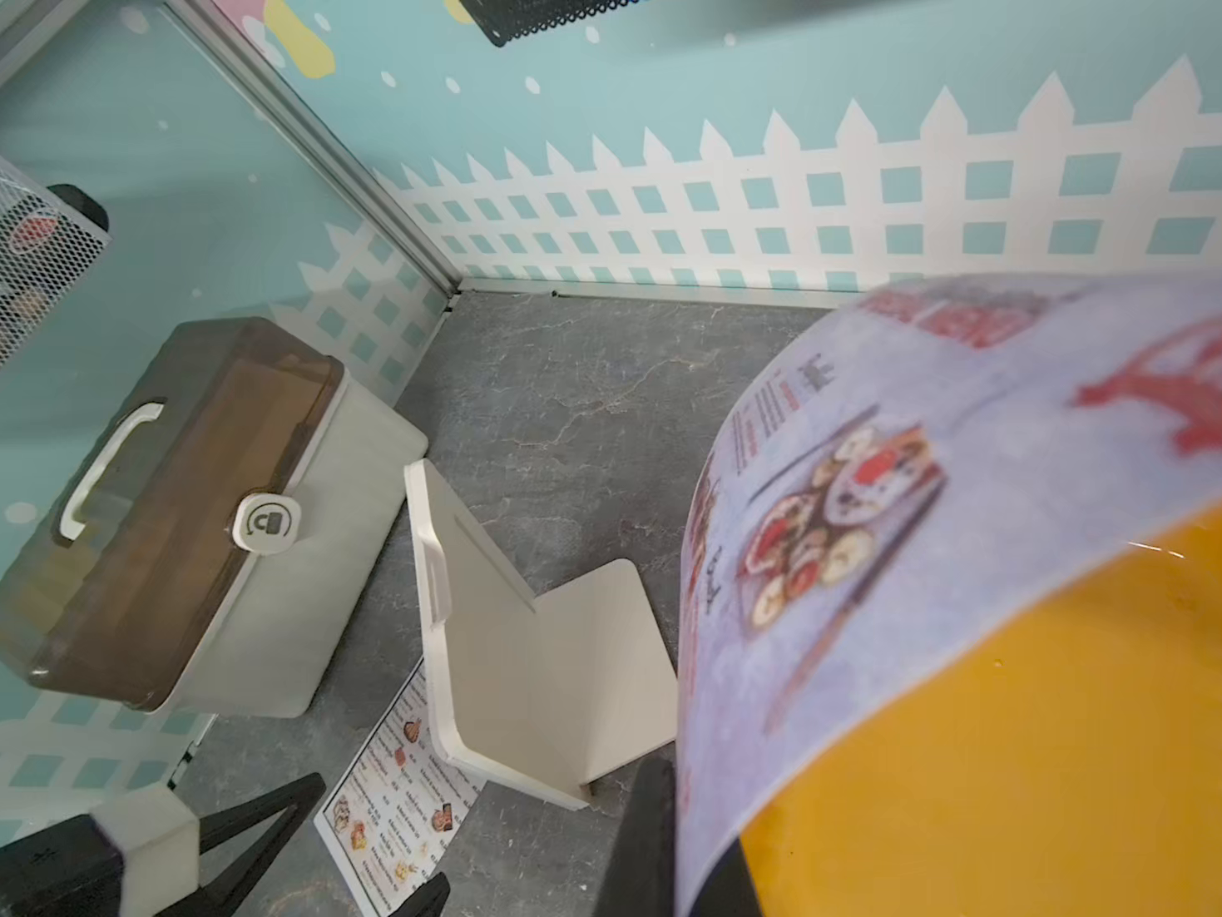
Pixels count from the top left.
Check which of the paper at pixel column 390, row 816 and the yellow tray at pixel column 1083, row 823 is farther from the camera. The paper
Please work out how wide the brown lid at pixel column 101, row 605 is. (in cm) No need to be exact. 18 centimeters
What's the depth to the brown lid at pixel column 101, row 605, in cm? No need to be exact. 43 centimeters
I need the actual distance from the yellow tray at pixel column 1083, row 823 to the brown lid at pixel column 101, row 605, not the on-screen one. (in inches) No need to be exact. 27 inches
